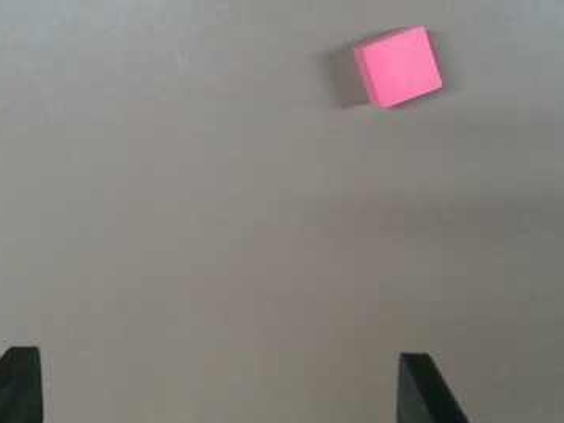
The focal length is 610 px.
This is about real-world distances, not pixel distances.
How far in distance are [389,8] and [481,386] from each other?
42.6 cm

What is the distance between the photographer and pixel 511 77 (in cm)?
61.2

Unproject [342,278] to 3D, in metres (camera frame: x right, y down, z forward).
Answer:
(0.064, 0.070, 0.666)

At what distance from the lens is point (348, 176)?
2.087 feet

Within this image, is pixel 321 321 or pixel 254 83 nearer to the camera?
pixel 254 83

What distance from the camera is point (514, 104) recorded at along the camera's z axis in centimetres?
61.9

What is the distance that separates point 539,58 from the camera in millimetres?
607

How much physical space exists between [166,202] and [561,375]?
47.6 cm

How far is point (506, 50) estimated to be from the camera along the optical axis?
604mm

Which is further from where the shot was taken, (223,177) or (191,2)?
(223,177)

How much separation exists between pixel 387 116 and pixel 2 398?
1.758 feet

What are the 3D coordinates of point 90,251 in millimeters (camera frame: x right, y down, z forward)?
(-207, 42, 653)

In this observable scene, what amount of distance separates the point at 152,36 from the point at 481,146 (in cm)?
35.5

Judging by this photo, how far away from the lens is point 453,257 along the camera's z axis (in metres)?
0.662

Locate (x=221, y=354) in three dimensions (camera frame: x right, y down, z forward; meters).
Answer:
(-0.068, 0.158, 0.688)

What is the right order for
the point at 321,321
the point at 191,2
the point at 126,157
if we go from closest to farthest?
the point at 191,2 < the point at 126,157 < the point at 321,321

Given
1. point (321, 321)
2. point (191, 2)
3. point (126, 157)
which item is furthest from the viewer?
point (321, 321)

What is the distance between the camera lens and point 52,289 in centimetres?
66.4

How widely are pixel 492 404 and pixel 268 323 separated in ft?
0.886

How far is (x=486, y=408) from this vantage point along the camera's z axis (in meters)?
0.711

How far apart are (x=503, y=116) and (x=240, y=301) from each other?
0.338 m

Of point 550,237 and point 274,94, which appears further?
point 550,237

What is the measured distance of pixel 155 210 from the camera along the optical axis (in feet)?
2.108
